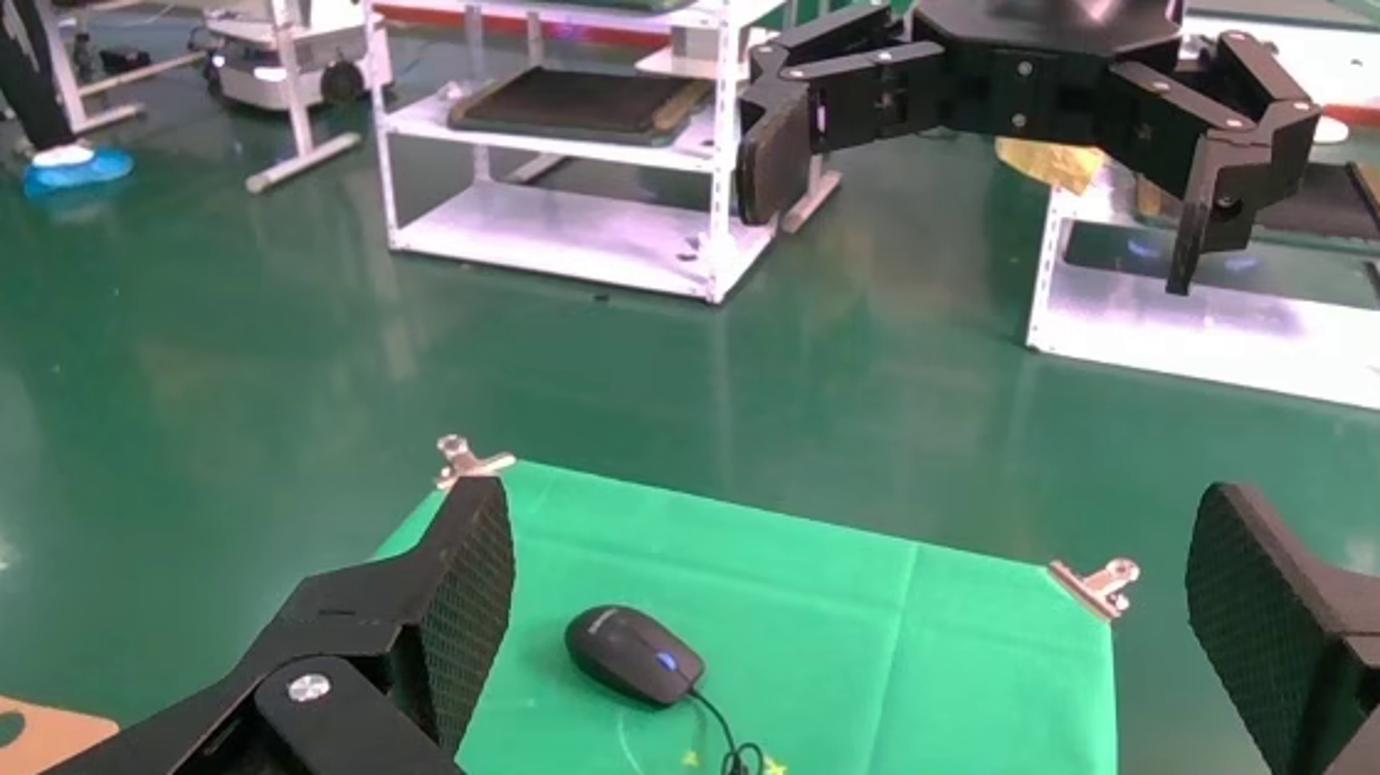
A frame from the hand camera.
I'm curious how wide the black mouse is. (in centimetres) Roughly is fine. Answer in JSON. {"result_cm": 6}
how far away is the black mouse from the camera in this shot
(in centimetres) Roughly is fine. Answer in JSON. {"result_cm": 75}
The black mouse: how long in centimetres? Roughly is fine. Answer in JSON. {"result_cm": 10}
